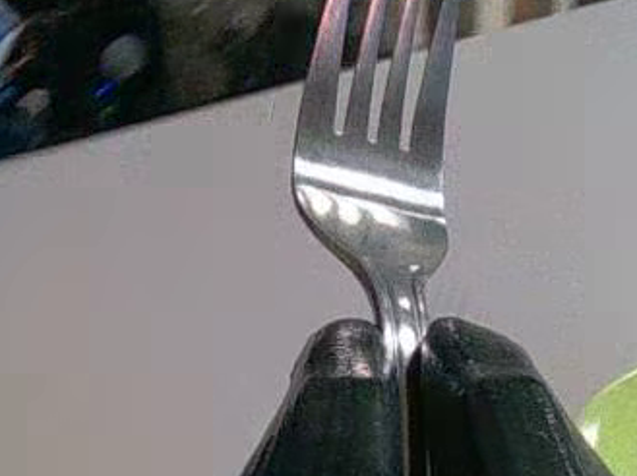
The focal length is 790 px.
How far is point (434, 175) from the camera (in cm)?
12.7
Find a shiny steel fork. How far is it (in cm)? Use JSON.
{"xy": [368, 188], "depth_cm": 12.4}
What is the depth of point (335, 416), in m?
0.074
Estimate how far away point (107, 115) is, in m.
0.886
